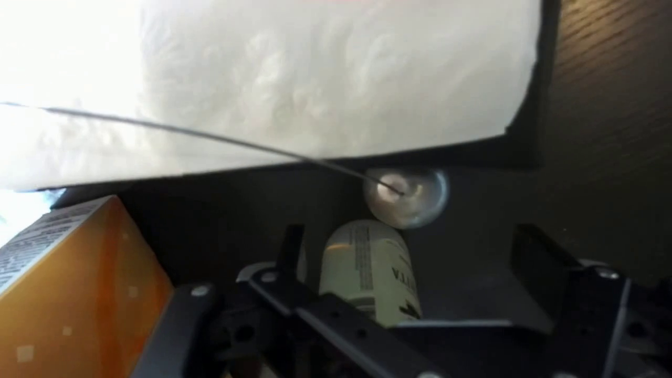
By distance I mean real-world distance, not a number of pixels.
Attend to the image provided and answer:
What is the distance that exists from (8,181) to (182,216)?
0.382ft

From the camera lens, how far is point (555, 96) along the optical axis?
0.179 metres

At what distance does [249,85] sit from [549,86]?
0.144 metres

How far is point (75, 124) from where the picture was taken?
0.103m

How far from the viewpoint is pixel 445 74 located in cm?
9.7

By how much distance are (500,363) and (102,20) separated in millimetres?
121

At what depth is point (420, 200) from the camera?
0.186 meters

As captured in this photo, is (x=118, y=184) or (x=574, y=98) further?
(x=118, y=184)

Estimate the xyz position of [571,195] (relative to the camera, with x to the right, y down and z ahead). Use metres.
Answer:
(0.120, 0.002, 0.198)

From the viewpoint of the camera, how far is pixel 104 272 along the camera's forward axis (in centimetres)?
19.3

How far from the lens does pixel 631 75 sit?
173 mm

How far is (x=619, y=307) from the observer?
9.3 cm

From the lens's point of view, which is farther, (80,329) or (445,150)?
(80,329)

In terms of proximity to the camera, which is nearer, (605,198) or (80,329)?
(80,329)

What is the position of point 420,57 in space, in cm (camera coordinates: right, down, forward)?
(2.0, -3.3, 9.6)

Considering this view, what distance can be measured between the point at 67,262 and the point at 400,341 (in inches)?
6.52

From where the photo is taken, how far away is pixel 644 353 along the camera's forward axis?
0.378 ft

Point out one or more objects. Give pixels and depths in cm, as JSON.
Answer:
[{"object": "bottle", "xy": [388, 262], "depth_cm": 17.8}]
